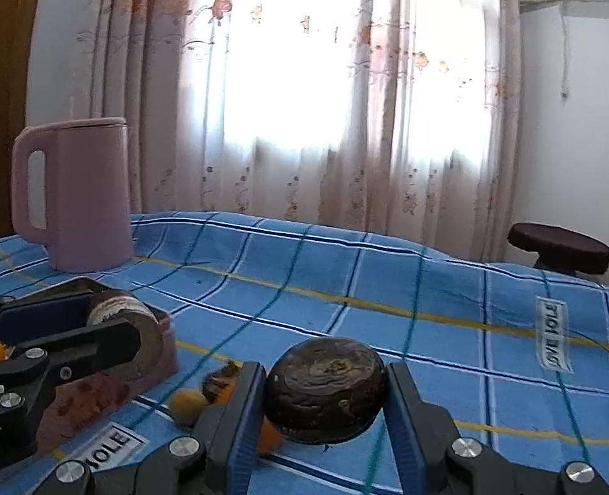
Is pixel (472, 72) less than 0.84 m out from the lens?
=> no
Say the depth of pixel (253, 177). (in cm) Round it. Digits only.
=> 134
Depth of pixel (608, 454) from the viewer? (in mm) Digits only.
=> 186
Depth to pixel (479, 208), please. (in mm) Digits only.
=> 2099
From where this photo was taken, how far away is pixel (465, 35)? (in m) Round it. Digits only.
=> 1.75
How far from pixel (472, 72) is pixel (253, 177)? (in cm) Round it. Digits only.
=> 142
